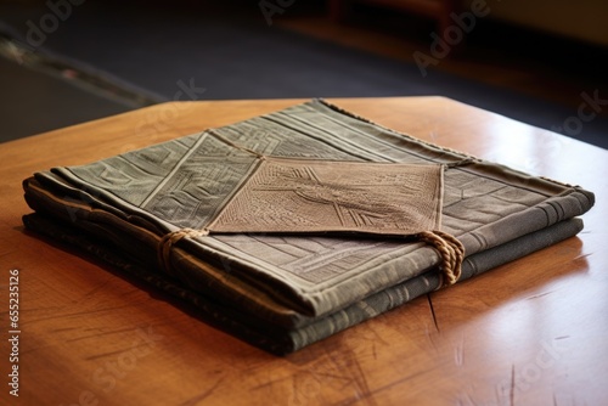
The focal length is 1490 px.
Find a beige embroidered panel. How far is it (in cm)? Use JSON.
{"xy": [335, 199], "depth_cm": 118.2}
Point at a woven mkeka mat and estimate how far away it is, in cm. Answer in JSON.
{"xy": [302, 216], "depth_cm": 114.9}
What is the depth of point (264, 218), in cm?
114.9
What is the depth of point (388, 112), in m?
1.52
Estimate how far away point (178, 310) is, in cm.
109.2
